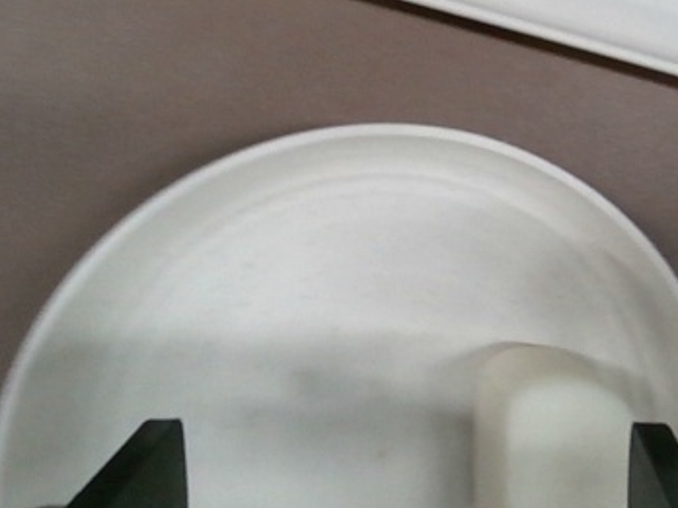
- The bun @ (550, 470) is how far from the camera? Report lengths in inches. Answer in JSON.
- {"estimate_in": 7.8}
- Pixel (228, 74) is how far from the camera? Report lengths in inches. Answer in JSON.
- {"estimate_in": 8.6}
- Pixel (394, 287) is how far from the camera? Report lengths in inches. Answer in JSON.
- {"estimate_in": 8.8}
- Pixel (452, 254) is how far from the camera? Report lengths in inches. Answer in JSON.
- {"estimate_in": 8.7}
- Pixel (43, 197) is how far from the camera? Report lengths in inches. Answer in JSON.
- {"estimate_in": 8.8}
